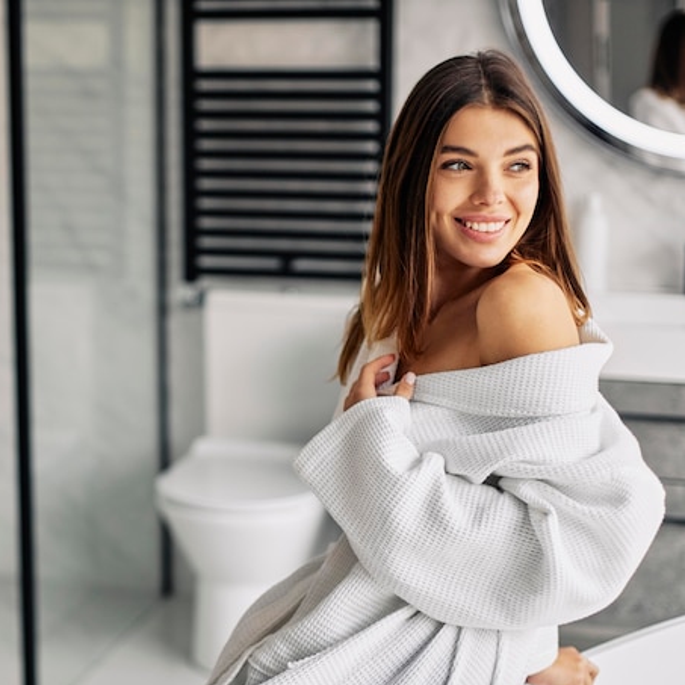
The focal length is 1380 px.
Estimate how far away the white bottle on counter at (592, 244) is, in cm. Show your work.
Edges: (593, 193), (593, 295)
Real size ≈ 25.9 cm
Size in the image = 295 - 193 = 102 px
Distance from the camera = focal length · real size / size in the image = 1380 · 25.9 / 102 = 350.4 cm
